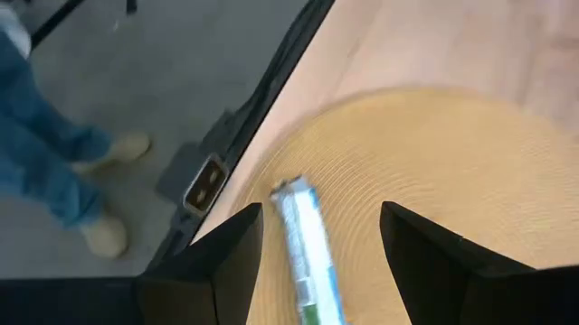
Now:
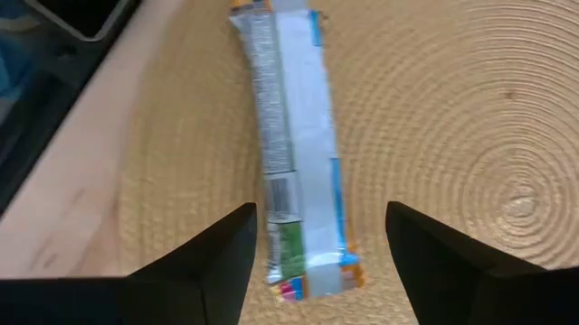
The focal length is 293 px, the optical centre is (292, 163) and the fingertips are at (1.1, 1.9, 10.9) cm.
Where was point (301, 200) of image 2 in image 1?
[316, 295]
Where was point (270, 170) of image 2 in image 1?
[297, 276]
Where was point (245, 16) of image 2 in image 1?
[278, 197]
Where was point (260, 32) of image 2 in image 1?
[286, 203]
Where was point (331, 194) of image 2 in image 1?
[331, 288]
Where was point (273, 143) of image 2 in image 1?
[297, 261]
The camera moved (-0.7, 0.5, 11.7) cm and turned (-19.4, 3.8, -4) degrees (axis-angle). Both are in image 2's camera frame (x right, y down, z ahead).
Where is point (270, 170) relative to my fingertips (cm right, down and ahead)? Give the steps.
Same point in image 1: (297, 276)
Lens distortion: small
Without the rotation = (297, 276) rotated by (19.4, -3.8, 4) degrees = (274, 171)
Parallax in x = 274 - 270 = 4 px, too small to triangulate
Estimated depth: about 11.0 cm
Right of the camera = (x - centre x) * depth / focal length = (270 - 292) * 11.0 / 293 = -0.8 cm
Down from the camera = (y - centre y) * depth / focal length = (170 - 163) * 11.0 / 293 = 0.3 cm
Offset = (right, down, depth) - fingertips = (-0.8, 0.3, 11.0) - (1.1, 1.9, 10.9) = (-1.9, -1.6, 0.1) cm
Would the fingertips close on that exact spot? maybe
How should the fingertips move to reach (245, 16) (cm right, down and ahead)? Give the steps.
Same point in image 1: (278, 197)
Lens distortion: small
Without the rotation = (278, 197) rotated by (19.4, -3.8, 4) degrees = (259, 95)
Parallax in y = 95 - 16 = 79 px
Pixels from centre = 95 - 163 = -68 px
Depth = (focal length * move down - pixels from centre * move ahead) / parallax = (293 * 0.5 - (-68) * 11.7) / 79 = (146.5 - (-795.6)) / 79 = 942.1 / 79 = 11.9 cm
Right of the camera = (x - centre x) * depth / focal length = (245 - 292) * 11.9 / 293 = -1.9 cm
Down from the camera = (y - centre y) * depth / focal length = (16 - 163) * 11.9 / 293 = -6.0 cm
Offset = (right, down, depth) - fingertips = (-1.9, -6.0, 11.9) - (1.1, 1.9, 10.9) = (-3.0, -7.9, 1.0) cm
Would the fingertips close on that exact spot? no
